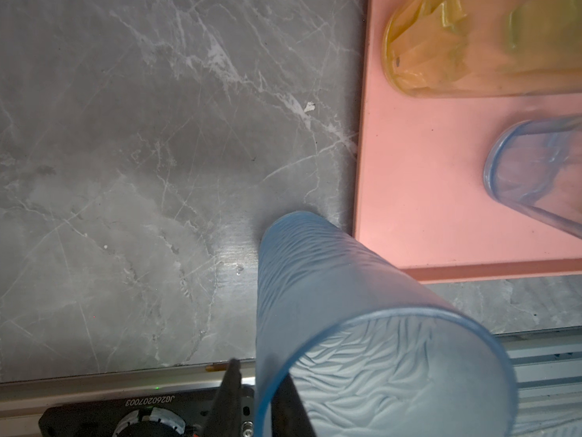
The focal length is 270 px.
### If the hand keeps moving straight where it points, how far until the fingertips are level with the salmon-pink rectangular plastic tray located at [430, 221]?
Estimated 5.0 inches.

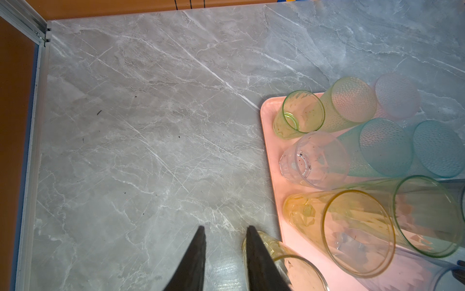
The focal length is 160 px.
### If the hand keeps moving straight where it points, how far until the fingertips are level with the salmon-pink rectangular plastic tray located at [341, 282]?
Estimated 3.6 inches.

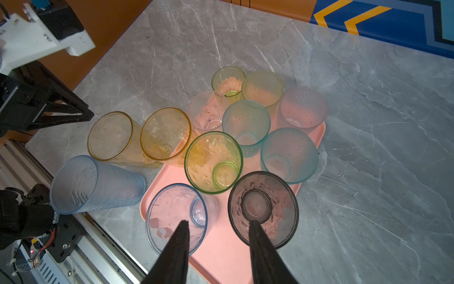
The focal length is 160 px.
### If the hand keeps moving straight where it points, how far until the fingertips are level with the salmon-pink tray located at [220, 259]?
Estimated 4.4 inches.

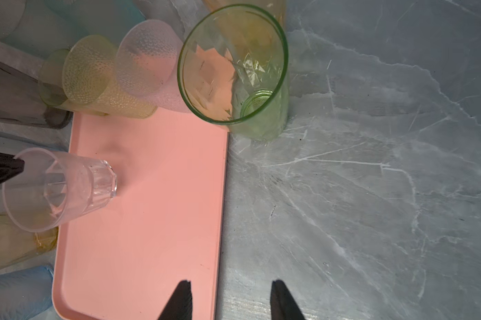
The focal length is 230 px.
### If the hand keeps moving straight where it points, how far until the fingertips are level with the tray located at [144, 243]?
Estimated 7.2 inches.

